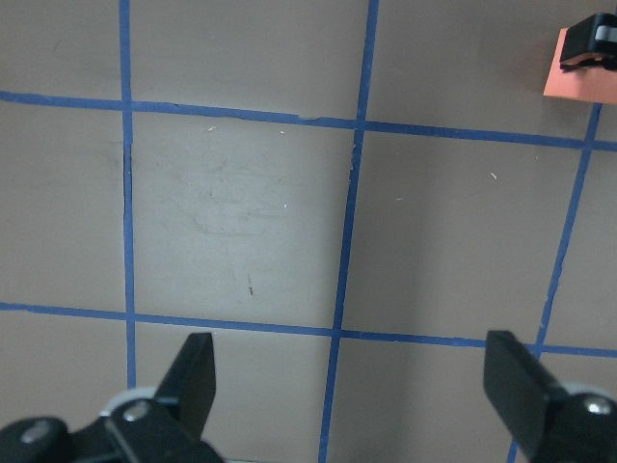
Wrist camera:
Of the spot at pixel (487, 380) and the spot at pixel (204, 172), the shallower in depth is the spot at pixel (487, 380).
A string stretched from the spot at pixel (204, 172) to the spot at pixel (322, 168) would measure 12cm.
A straight line from the spot at pixel (374, 43) to the spot at pixel (122, 266) would be 36cm long.
The camera sees the spot at pixel (122, 266) at a depth of 51cm.
Measured from the camera, the spot at pixel (541, 403) is 11cm away.
The distance between the lens and the spot at pixel (322, 168) is 48cm.
